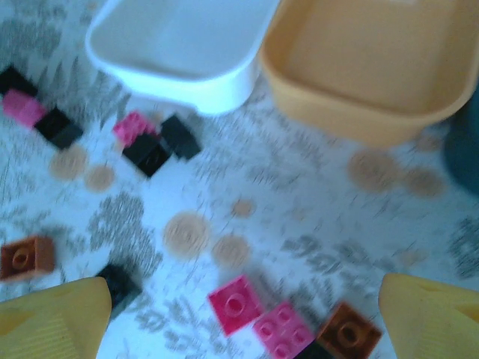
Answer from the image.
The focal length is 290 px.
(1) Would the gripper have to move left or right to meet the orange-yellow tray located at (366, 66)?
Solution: Right.
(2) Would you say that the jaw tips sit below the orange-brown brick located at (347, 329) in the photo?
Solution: No.
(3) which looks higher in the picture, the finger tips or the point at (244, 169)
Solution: The point at (244, 169).
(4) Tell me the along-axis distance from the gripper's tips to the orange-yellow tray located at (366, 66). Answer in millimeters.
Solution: Approx. 244 millimeters.
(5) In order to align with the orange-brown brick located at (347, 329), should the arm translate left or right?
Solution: Right.
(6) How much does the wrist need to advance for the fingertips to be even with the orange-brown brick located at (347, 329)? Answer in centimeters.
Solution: Approx. 6.5 centimeters.
